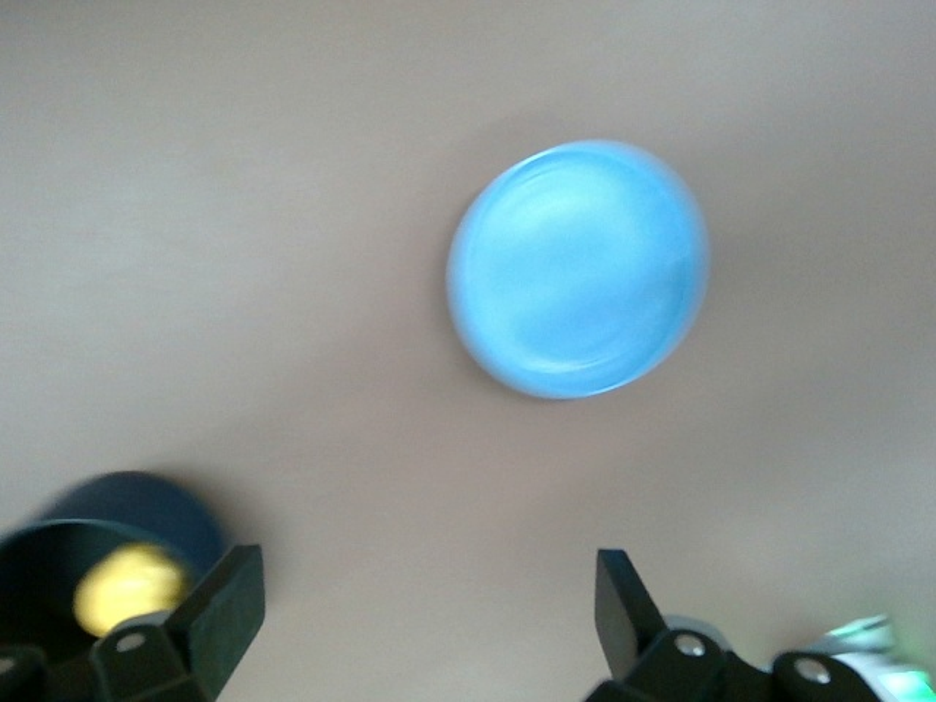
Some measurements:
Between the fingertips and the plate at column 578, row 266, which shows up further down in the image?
the fingertips

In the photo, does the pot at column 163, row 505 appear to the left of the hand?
yes

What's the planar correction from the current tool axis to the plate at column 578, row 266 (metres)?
right: 0.101, then up: 0.095

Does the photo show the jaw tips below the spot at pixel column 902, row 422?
yes

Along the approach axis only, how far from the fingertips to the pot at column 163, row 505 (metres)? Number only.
0.273

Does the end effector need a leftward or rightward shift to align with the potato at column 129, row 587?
left

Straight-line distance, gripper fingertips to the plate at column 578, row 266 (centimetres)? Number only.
33.9

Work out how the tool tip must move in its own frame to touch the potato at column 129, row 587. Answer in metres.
left: 0.247, then down: 0.147, then forward: 0.248

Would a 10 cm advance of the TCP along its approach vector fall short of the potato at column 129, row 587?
yes

